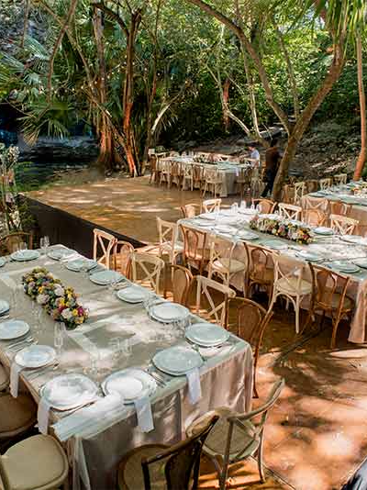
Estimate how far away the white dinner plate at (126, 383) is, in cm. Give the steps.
Endpoints: (101, 385), (157, 385)
Real size ~ 32.3 cm
Size in pixels = 157 - 101 = 56 px
Focal length ~ 430 px
Distance from the camera = focal length * real size / size in pixels = 430 * 32.3 / 56 = 248.0 cm
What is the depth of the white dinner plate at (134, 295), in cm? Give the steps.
Endpoints: (115, 294), (149, 294)
Real size ~ 28.2 cm
Size in pixels = 149 - 115 = 34 px
Distance from the camera = focal length * real size / size in pixels = 430 * 28.2 / 34 = 356.6 cm
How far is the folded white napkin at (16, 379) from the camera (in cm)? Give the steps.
Endpoints: (16, 363), (12, 396)
Real size ~ 20.8 cm
Size in pixels = sqrt((16 - 12)**2 + (396 - 363)**2) = 33 px
Distance from the camera = focal length * real size / size in pixels = 430 * 20.8 / 33 = 271.0 cm
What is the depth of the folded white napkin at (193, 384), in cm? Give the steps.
Endpoints: (192, 369), (196, 403)
Real size ~ 20.0 cm
Size in pixels = sqrt((196 - 192)**2 + (403 - 369)**2) = 34 px
Distance from the camera = focal length * real size / size in pixels = 430 * 20.0 / 34 = 252.9 cm
